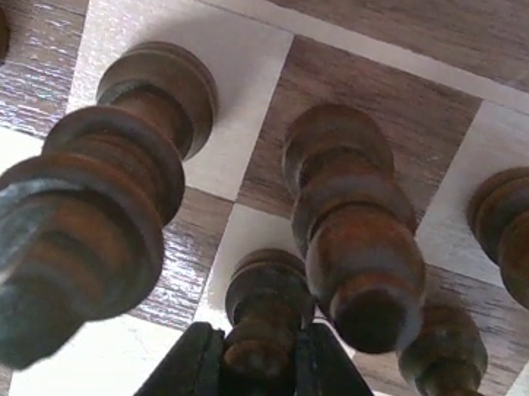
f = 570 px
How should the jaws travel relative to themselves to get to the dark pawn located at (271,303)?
right by 1 mm, then up by 11 mm, then back by 0 mm
